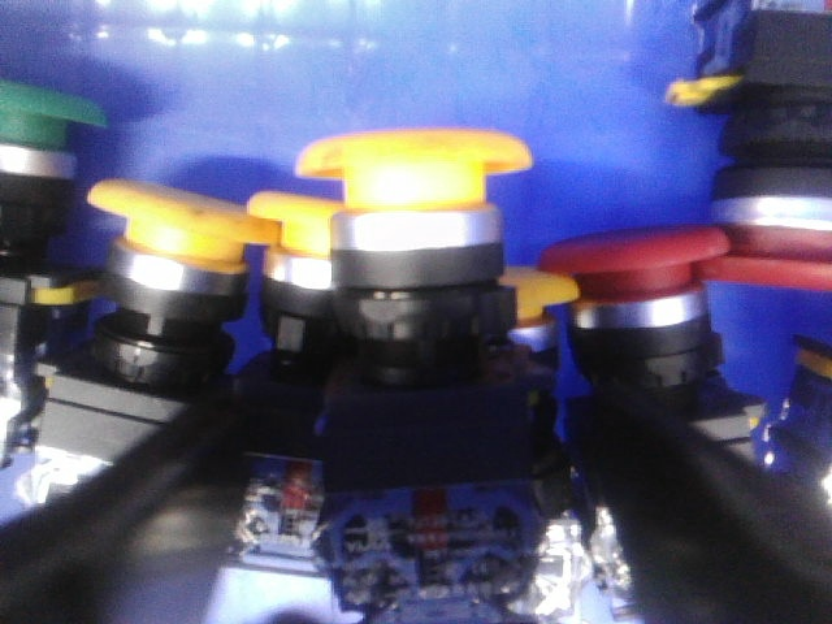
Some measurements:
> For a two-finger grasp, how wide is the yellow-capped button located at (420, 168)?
0.5 inches
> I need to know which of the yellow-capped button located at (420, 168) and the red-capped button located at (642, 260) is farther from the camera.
the red-capped button
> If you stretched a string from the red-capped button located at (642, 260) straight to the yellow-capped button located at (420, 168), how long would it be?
2.0 inches
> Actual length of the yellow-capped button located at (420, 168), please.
1.4 inches
